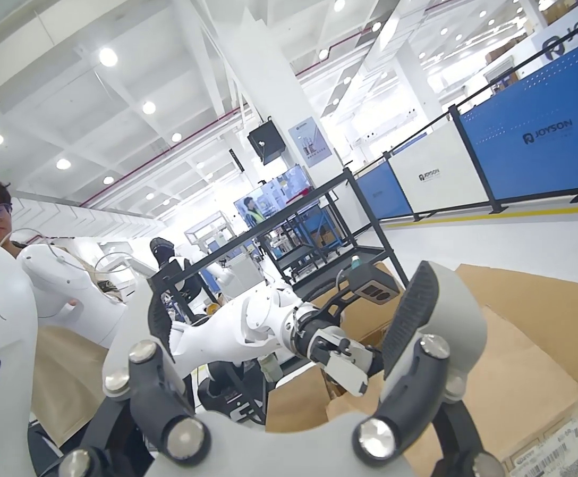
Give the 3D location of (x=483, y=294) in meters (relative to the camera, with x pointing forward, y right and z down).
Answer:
(0.390, 0.305, 0.090)

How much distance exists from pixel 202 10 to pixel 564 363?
4.555m

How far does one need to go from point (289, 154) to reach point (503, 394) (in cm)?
360.0

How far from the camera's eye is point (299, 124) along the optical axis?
3.376m

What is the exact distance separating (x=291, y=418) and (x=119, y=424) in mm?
402

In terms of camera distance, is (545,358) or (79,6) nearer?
(545,358)

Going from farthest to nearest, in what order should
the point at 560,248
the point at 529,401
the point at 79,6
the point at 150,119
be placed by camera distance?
the point at 150,119
the point at 79,6
the point at 560,248
the point at 529,401

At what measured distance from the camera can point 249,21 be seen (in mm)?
3364

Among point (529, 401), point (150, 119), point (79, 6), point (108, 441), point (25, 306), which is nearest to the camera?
point (108, 441)

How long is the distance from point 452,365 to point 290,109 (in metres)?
3.757

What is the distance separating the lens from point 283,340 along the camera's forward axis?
0.352 metres

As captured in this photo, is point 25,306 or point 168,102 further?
point 168,102

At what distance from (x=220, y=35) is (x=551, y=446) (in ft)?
14.295

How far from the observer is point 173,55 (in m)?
3.831

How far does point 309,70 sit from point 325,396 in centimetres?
563.8

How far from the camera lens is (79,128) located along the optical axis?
394.2cm

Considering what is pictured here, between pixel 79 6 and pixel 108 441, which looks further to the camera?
pixel 79 6

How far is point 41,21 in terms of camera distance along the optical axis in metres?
2.824

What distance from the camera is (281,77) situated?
3.421m

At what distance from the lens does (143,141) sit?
4.735 m

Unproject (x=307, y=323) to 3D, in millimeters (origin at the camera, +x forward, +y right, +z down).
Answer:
(337, 22, 113)

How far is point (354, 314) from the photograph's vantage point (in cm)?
52.4

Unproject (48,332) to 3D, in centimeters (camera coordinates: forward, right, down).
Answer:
(70.8, -69.3, 27.0)
